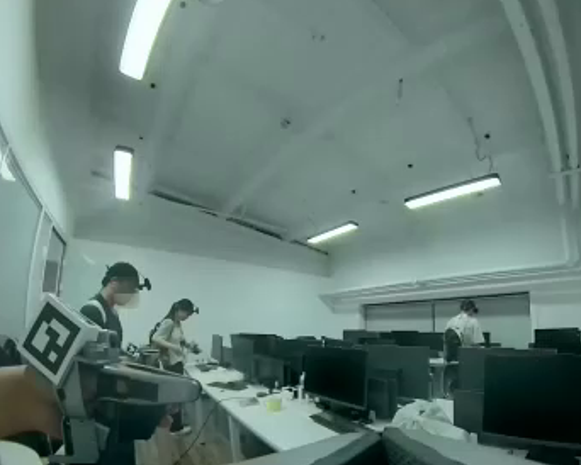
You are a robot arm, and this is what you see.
ok so the spot at (x=265, y=258) and the spot at (x=255, y=94), which one is further away from the camera in this shot -> spot at (x=265, y=258)
is the camera less than 1.9 metres away from the spot at (x=221, y=348) -> nope
Say how far the spot at (x=169, y=257) is from the spot at (x=264, y=428). In meters, please. -> 3.96
the spot at (x=169, y=257) further than 3 metres from cam -> yep
The spot at (x=496, y=308) or the spot at (x=491, y=163): which one is nearer the camera? -> spot at (x=491, y=163)
Based on this photo, what's the distance between the spot at (x=491, y=163) and the spot at (x=265, y=258) (meters)? -> 4.37
Based on this photo, what's the distance between the spot at (x=255, y=94) and the spot at (x=496, y=308) (meters)? -> 4.32
Camera distance of the spot at (x=264, y=428) (meters)? -> 1.20
